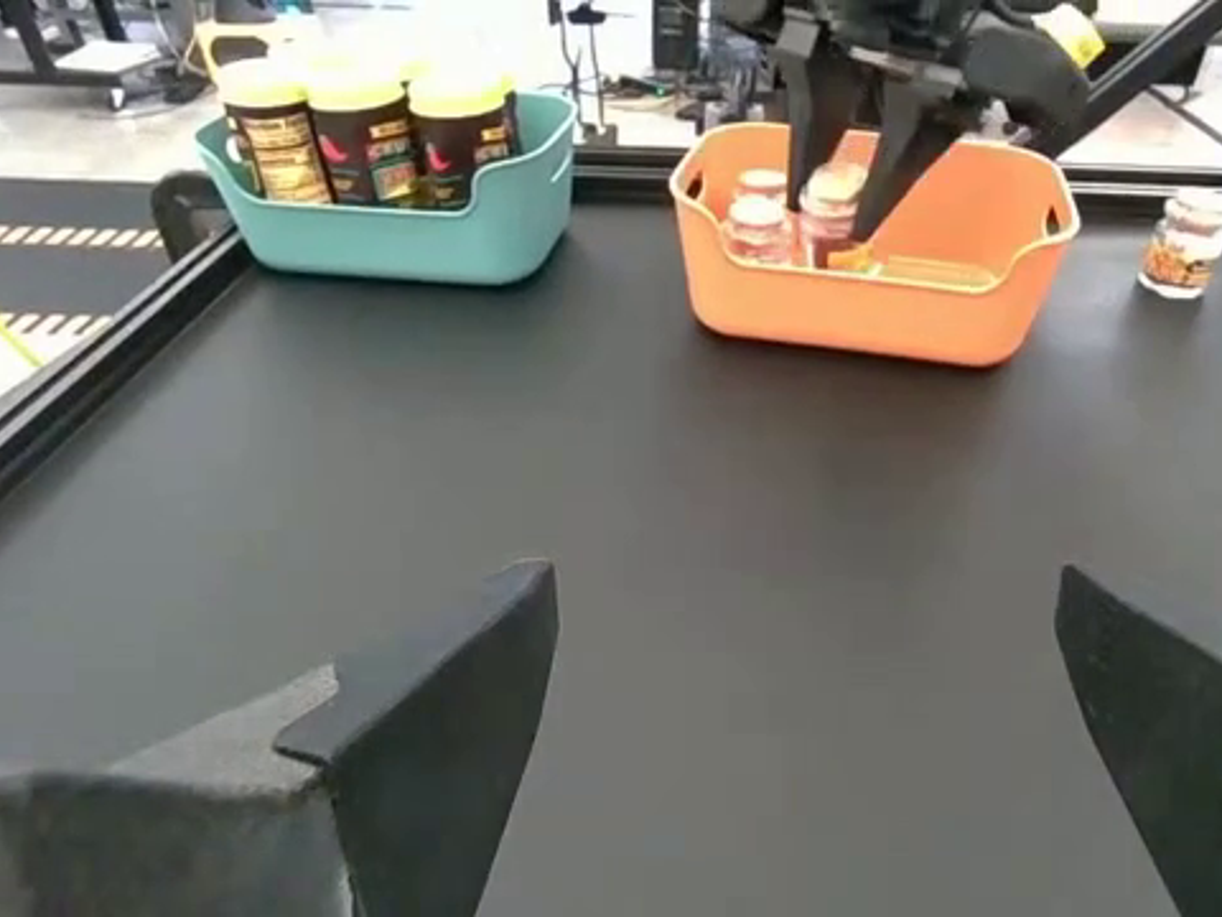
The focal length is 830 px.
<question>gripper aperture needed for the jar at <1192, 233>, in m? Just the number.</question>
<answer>0.039</answer>
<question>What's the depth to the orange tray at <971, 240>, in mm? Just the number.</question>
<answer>517</answer>
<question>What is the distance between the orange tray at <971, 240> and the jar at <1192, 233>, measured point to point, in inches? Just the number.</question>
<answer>5.2</answer>
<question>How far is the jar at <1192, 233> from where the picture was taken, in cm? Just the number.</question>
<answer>49.8</answer>
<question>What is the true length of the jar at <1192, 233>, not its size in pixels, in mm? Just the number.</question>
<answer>66</answer>
